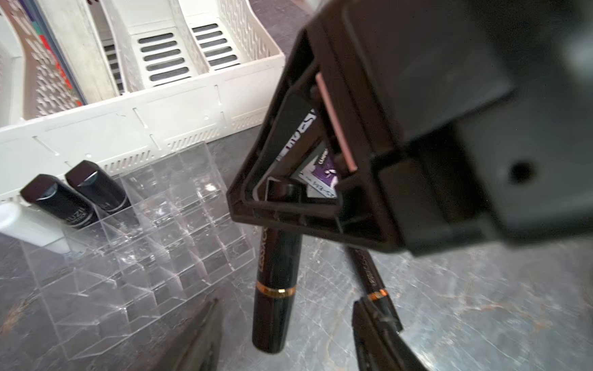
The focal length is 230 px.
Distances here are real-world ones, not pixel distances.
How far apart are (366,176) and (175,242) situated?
23.3cm

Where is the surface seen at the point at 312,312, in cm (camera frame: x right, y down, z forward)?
(1.4, 11.2, 21.8)

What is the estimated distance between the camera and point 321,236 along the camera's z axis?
0.071 metres

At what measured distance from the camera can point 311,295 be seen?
225mm

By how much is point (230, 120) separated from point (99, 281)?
20.4cm

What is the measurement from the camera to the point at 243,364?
0.639 ft

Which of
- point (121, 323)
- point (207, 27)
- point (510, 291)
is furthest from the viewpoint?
point (207, 27)

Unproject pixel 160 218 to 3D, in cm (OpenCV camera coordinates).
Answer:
(-14.7, 3.3, 24.2)

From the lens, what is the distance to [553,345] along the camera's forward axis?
0.230 m

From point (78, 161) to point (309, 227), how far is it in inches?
10.73

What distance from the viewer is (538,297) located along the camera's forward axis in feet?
0.819

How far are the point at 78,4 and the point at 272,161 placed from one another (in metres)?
0.215

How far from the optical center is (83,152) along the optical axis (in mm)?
219

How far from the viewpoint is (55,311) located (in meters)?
0.196

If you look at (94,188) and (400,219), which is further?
(94,188)

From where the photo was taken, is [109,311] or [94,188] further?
[109,311]

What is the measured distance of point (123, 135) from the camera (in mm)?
226

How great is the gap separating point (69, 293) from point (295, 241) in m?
0.239

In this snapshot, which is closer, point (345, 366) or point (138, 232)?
point (345, 366)

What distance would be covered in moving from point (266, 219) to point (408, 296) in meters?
0.209

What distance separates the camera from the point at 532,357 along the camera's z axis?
223mm

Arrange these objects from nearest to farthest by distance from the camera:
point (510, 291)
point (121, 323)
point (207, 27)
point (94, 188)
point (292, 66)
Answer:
1. point (292, 66)
2. point (94, 188)
3. point (121, 323)
4. point (510, 291)
5. point (207, 27)

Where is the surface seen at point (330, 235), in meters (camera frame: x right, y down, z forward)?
(0.010, 0.014, 0.068)
